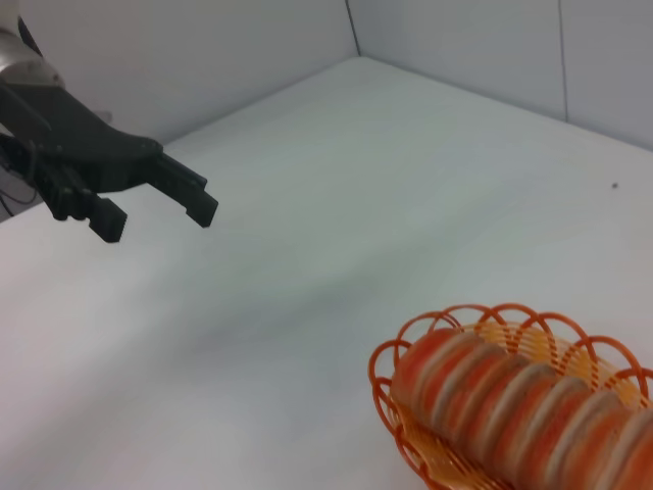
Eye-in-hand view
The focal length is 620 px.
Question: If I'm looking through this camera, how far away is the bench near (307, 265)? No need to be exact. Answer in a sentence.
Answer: Its depth is about 532mm.

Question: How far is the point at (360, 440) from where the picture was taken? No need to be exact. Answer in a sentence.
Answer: The point at (360, 440) sits about 371mm away.

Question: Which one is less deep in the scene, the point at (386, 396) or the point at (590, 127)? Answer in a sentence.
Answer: The point at (386, 396) is nearer.

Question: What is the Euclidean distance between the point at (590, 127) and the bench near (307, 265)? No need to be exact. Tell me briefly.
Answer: Around 292mm, point to point.

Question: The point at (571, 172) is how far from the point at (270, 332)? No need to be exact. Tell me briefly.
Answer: Somewhere around 288mm.

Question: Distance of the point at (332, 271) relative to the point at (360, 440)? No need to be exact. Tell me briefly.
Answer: Roughly 174mm in a straight line.

